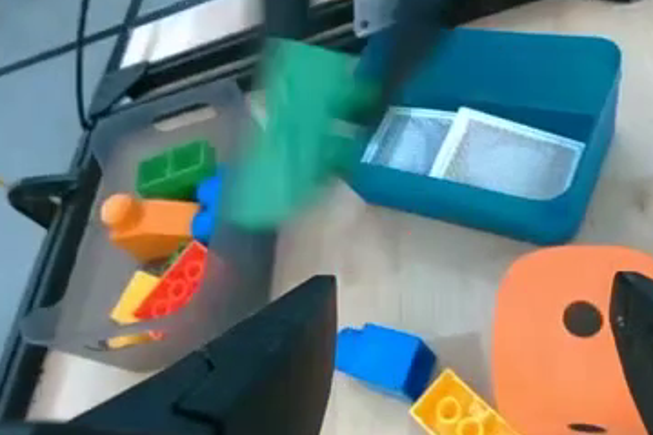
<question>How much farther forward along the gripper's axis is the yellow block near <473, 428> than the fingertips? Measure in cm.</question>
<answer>15 centimetres.</answer>
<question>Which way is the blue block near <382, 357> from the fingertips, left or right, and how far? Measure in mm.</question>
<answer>29 millimetres left.</answer>
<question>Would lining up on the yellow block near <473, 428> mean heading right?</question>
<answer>Yes.</answer>
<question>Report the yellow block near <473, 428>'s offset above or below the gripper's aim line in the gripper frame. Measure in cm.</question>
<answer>17 centimetres down.</answer>
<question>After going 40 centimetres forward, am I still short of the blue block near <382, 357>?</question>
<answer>No.</answer>
